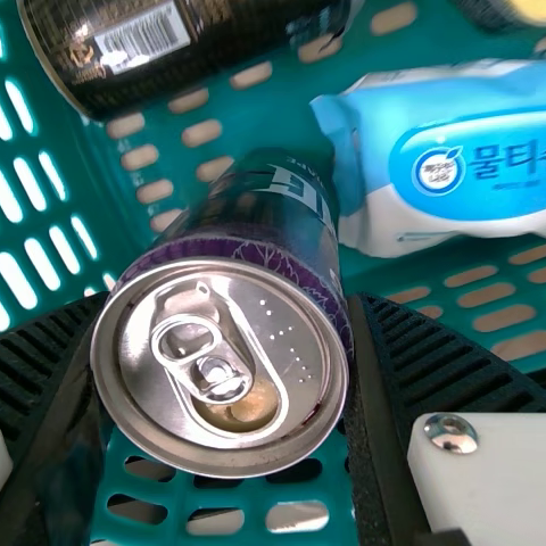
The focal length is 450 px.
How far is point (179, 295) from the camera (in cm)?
9.4
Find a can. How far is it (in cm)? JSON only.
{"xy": [115, 56], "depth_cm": 16.5}
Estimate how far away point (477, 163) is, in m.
0.18
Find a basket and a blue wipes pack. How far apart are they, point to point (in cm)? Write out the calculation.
Basket: pixel (31, 201), depth ≈ 19.9 cm
Blue wipes pack: pixel (486, 148), depth ≈ 17.6 cm
Difference across the image ≈ 19.5 cm
Depth difference = 19.9 − 17.6 = 2.3 cm
Total distance = √(difference across the image² + depth difference²) = √(19.5² + 2.3²) = 19.6 cm
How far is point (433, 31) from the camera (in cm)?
21.3
